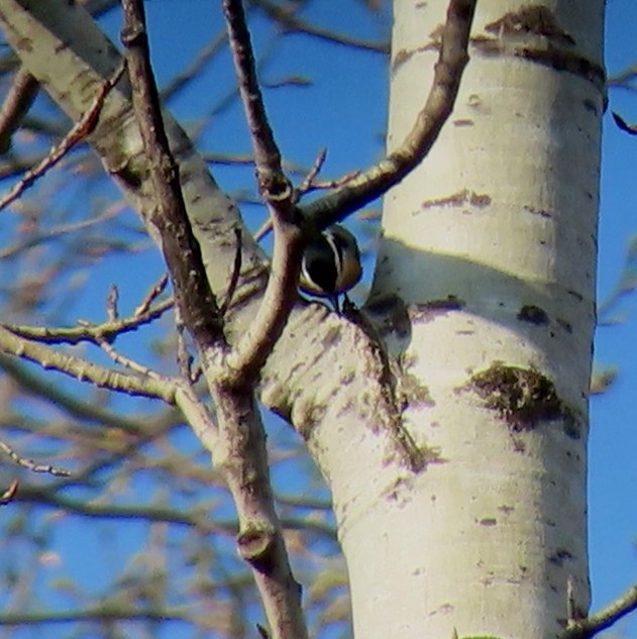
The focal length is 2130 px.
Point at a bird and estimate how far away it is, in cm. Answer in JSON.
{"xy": [330, 264], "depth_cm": 142.7}
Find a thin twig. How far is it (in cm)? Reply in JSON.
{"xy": [89, 328], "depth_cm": 148.0}
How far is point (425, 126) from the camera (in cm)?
119.7
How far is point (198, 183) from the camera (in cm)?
148.9
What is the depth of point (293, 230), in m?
1.19
